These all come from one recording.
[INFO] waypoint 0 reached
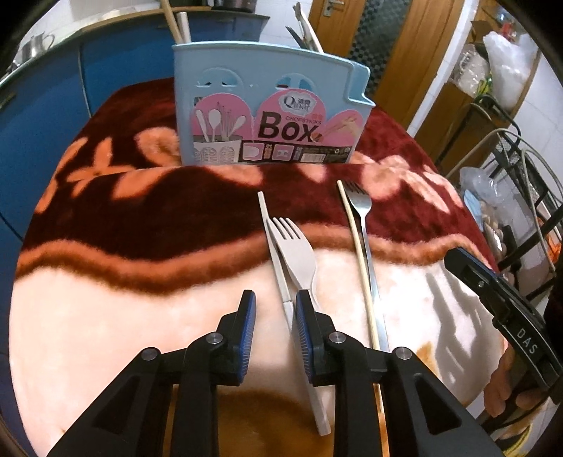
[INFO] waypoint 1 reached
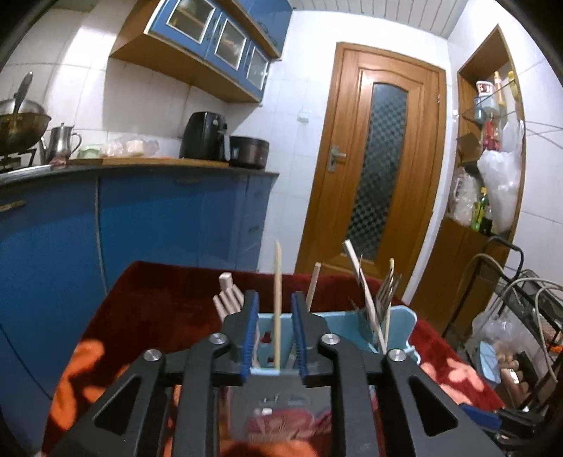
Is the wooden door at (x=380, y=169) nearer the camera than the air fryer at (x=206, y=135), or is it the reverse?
The air fryer
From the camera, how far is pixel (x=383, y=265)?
Around 141.0 centimetres
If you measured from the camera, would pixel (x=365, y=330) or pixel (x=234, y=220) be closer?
Pixel (x=365, y=330)
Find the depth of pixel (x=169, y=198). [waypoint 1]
Around 66.0 centimetres
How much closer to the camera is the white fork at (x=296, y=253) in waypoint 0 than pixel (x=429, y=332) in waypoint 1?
16.4 centimetres
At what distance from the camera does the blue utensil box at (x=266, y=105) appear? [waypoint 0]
Around 14.9 centimetres
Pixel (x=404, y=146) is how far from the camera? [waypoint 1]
Around 116.8 centimetres
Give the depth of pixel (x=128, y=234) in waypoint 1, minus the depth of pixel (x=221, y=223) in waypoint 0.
37.9 centimetres
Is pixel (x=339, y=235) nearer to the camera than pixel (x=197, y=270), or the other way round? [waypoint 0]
Pixel (x=197, y=270)
